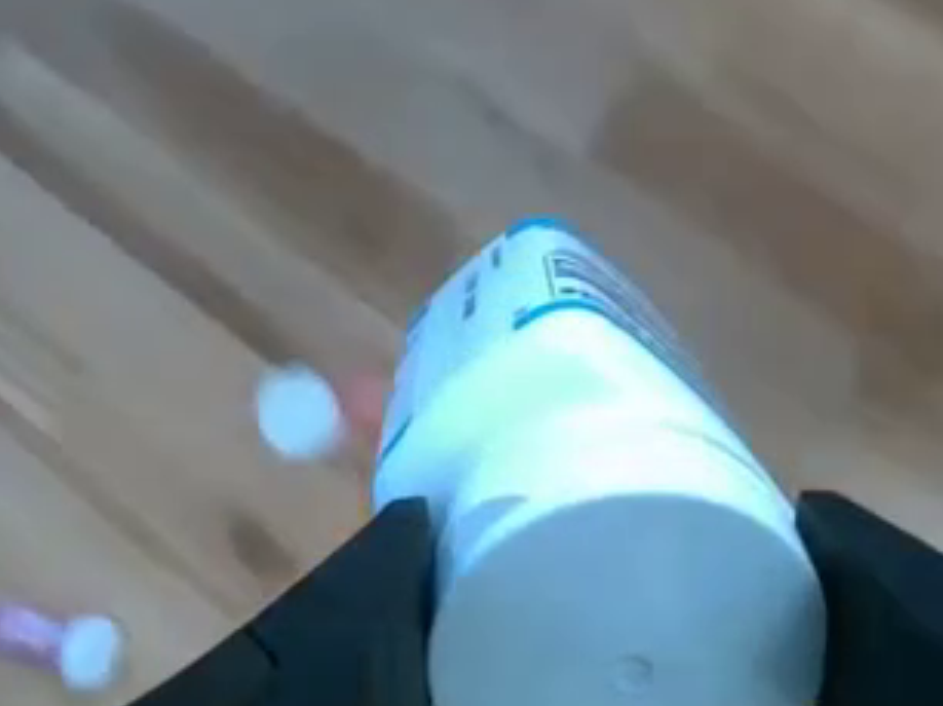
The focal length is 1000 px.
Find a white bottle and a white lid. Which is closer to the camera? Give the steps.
White bottle: pixel (633, 615), depth ≈ 8.8 cm
White lid: pixel (303, 426), depth ≈ 31.8 cm
Compare the depths: 8.8 < 31.8
Closer: white bottle
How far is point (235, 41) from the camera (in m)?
0.385
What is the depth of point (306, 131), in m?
0.377
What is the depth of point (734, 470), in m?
0.092
